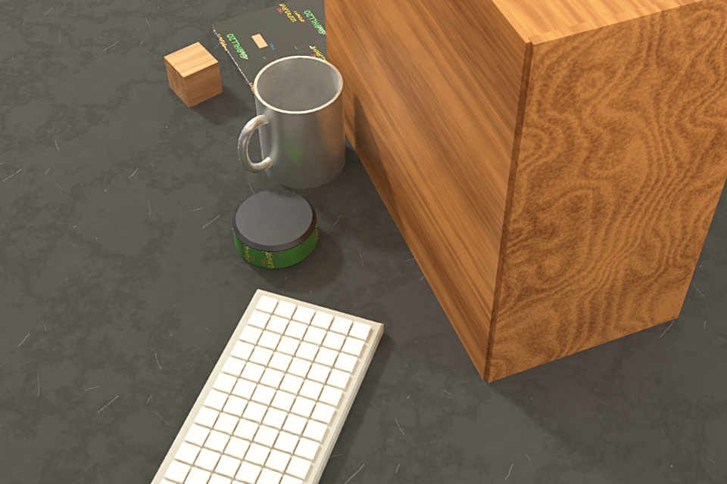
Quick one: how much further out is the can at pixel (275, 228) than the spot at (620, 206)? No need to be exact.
0.20 metres

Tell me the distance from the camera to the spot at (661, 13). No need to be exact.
0.70 metres

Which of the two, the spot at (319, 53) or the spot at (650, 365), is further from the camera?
the spot at (319, 53)

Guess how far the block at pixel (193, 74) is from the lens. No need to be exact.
1.19 metres

